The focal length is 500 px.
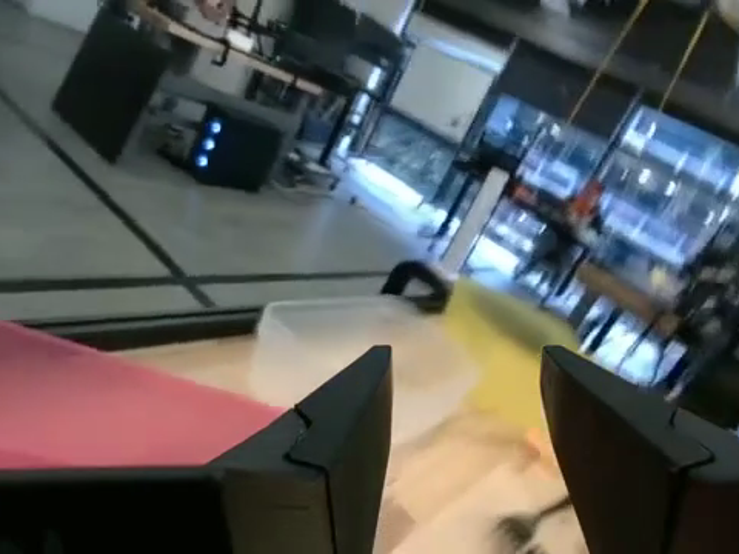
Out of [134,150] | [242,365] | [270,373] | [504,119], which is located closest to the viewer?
[270,373]

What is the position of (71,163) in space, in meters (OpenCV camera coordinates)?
(-1.510, -0.578, 2.709)

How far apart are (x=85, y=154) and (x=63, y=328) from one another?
116.14 inches

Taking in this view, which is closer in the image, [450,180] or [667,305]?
[667,305]

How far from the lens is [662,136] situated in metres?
3.984

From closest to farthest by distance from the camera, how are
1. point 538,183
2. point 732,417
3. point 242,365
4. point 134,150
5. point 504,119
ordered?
1. point 242,365
2. point 732,417
3. point 134,150
4. point 538,183
5. point 504,119

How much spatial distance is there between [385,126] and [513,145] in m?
1.497

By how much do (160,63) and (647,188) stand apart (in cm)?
372.6

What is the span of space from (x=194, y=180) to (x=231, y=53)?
2.649 feet

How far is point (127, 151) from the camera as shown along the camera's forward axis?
3.143 metres

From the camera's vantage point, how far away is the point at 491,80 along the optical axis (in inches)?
186.05

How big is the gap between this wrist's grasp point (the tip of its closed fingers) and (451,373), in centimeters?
38.7

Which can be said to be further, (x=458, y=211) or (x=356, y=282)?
(x=458, y=211)

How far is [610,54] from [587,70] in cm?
22.2

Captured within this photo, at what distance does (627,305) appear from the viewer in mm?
1831

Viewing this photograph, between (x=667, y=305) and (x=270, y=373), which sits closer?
(x=270, y=373)

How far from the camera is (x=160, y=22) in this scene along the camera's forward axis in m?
2.752

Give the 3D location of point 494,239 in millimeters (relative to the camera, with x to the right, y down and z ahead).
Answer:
(1144, -342, 4442)

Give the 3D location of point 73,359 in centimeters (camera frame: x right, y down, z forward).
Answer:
(-14.6, 4.1, 26.3)

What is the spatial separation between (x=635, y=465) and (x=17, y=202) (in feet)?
8.386

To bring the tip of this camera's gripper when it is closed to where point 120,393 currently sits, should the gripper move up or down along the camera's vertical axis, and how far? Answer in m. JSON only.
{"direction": "down", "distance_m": 0.040}

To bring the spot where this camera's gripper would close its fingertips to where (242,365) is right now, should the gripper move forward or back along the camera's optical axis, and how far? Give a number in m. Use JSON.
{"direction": "forward", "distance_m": 0.314}

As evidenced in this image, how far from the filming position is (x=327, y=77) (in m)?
4.061

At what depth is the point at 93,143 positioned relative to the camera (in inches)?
120.08

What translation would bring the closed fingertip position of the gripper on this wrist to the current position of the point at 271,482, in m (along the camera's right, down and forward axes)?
(-0.030, -0.002, -0.063)

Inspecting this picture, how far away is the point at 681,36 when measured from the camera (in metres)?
3.900

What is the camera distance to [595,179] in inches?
167.16
